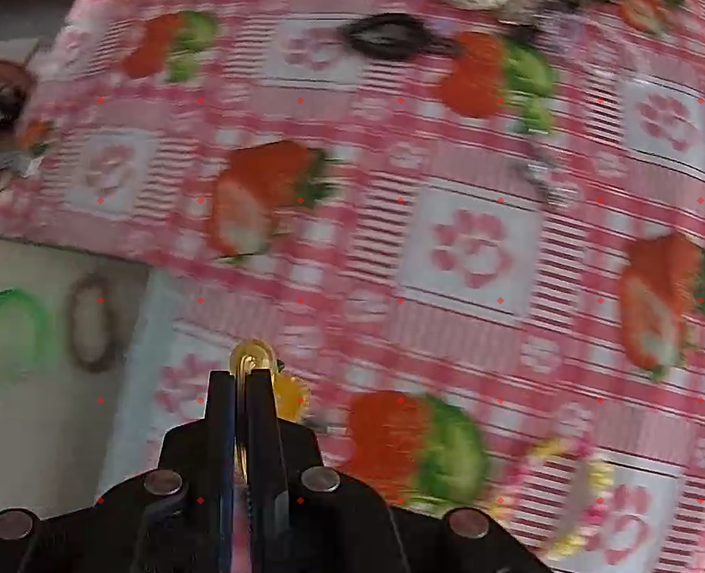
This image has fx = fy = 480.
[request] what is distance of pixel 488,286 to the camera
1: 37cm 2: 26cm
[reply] 2
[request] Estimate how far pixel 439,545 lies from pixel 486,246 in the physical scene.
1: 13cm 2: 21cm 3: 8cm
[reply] 2
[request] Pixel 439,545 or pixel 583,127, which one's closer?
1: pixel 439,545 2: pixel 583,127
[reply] 1
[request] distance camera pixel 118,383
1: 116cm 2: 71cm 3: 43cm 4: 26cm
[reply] 4
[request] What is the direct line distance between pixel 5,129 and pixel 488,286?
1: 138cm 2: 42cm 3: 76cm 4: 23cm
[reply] 3
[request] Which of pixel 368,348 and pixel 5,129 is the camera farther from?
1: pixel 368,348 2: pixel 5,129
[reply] 2
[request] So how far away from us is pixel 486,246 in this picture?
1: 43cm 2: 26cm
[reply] 2
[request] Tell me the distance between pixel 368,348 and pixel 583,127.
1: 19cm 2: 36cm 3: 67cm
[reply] 1
